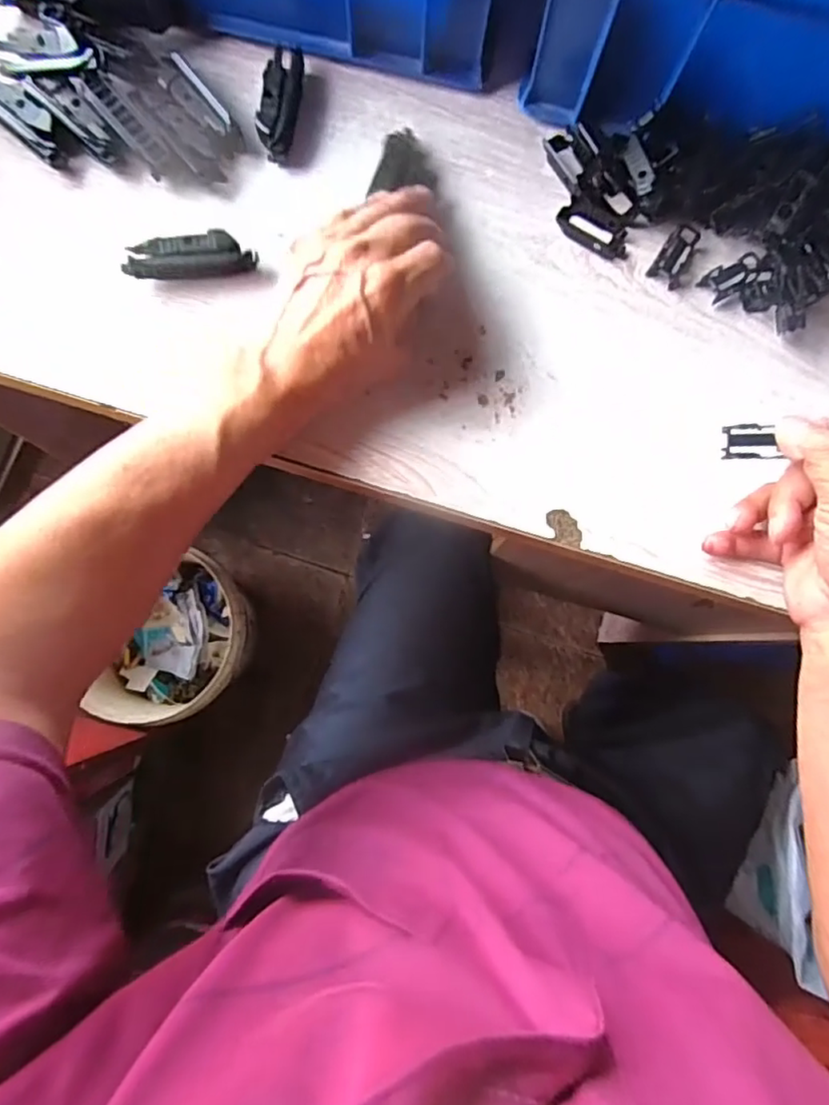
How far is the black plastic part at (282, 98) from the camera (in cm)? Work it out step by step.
Opposite edges: (292, 48), (271, 161)
Real size ~ 7.7 cm
Size in the image = sqrt((292 - 271)**2 + (161 - 48)**2) = 115 px
Focal length ~ 600 px
Depth = focal length * real size / size in the image = 600 * 7.7 / 115 = 40.2 cm
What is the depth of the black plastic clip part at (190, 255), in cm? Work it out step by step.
Opposite edges: (122, 265), (258, 258)
Real size ~ 8.6 cm
Size in the image = sqrt((258 - 122)**2 + (265 - 258)**2) = 136 px
Depth = focal length * real size / size in the image = 600 * 8.6 / 136 = 37.9 cm
